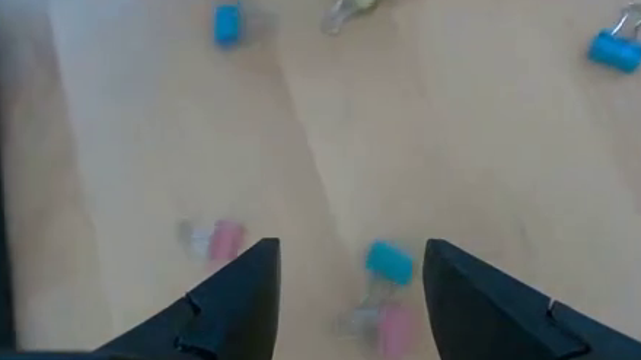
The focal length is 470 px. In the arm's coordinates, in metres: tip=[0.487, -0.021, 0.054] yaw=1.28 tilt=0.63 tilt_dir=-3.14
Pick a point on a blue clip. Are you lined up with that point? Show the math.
Blue clip: at (388, 261)
Where the gripper would land if lowered straight down: (375, 272)
Error right in the picture ≈ 0.004 m
Error up in the picture ≈ 0.004 m
Picture right, in the arm's axes = (cos(yaw), sin(yaw)) = (cos(1.28), sin(1.28)) = (0.287, 0.958)
Picture up, in the arm's axes = (-sin(yaw), cos(yaw)) = (-0.958, 0.287)
Move = error right × picture right + error up × picture up = 0.004 × (0.287, 0.958) + 0.004 × (-0.958, 0.287) = (-0.003, 0.005) m
Goal = tip + move = (0.487, -0.021) + (-0.003, 0.005) = (0.484, -0.016) m
Length of the move = √((-0.003)² + 0.005²) = 0.006 m
Lined up (within 0.02 m)? 0.006 < 0.02, so yes
